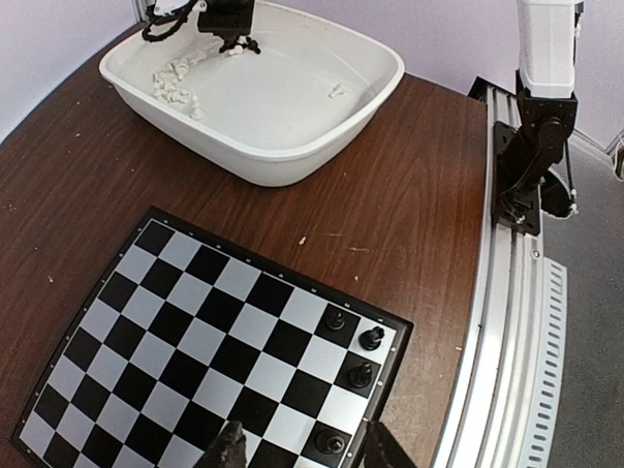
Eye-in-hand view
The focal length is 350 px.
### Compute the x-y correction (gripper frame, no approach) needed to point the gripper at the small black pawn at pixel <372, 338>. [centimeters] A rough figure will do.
right 5, down 8

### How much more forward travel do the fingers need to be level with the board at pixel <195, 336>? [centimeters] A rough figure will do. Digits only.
16

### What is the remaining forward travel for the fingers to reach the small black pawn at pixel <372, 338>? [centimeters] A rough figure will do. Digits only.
15

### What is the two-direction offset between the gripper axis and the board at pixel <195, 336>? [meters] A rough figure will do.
left 0.09, down 0.09

